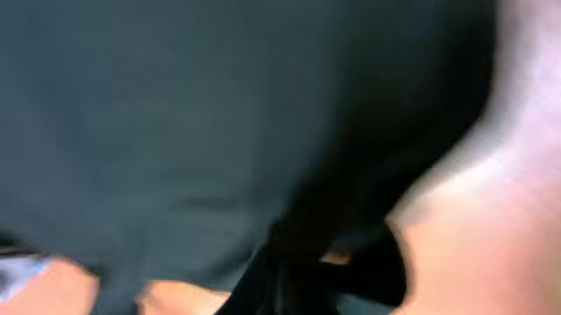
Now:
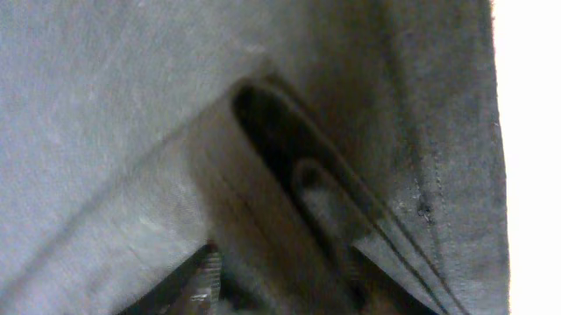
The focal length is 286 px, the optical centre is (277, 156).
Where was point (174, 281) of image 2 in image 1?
on the gripper
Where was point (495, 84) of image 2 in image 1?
out of view
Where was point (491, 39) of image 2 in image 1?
out of view
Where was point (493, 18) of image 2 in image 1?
out of view
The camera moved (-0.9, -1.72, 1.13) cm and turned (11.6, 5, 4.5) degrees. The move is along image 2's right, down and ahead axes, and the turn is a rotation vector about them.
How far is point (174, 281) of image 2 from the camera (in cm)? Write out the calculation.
Same point in image 1: it moves with the camera, so can't triangulate
Estimated depth ≈ 6.7 cm
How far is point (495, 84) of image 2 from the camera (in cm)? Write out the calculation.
Same point in image 1: out of view, so can't triangulate
Estimated depth ≈ 6.8 cm
